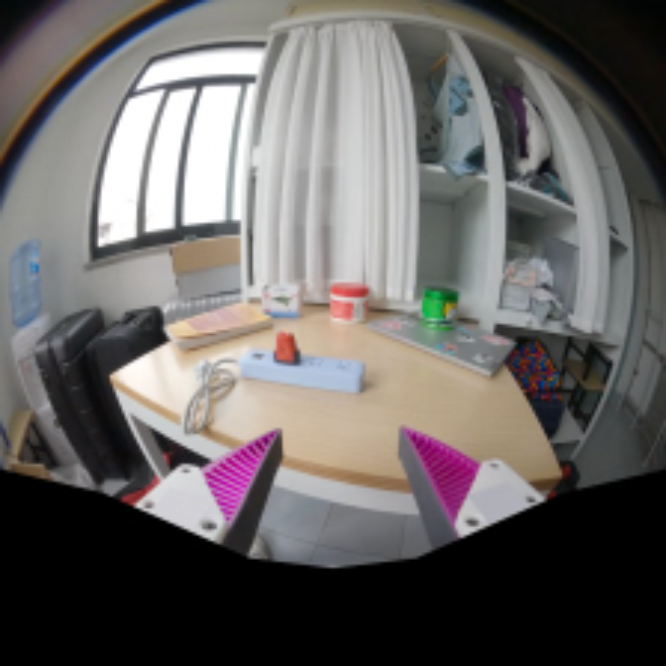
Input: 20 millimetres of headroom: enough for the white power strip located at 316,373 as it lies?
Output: no
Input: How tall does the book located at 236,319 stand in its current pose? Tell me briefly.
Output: The book located at 236,319 stands 31 millimetres high.
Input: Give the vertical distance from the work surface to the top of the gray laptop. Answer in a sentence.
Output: Measured up from the work surface, the highest point of the gray laptop is at 20 millimetres.
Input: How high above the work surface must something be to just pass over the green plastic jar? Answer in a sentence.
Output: The top of the green plastic jar is 103 millimetres above the work surface.
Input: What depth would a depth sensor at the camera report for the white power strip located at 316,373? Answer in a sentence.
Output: Seen from the camera, the white power strip located at 316,373 lies at a depth of 363 millimetres.
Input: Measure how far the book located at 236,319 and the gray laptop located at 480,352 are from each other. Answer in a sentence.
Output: The gray laptop located at 480,352 lies at a distance from the book located at 236,319 of about 549 millimetres.
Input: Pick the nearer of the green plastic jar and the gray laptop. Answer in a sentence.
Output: Comparing the green plastic jar with the gray laptop, the nearer to the camera is the gray laptop.
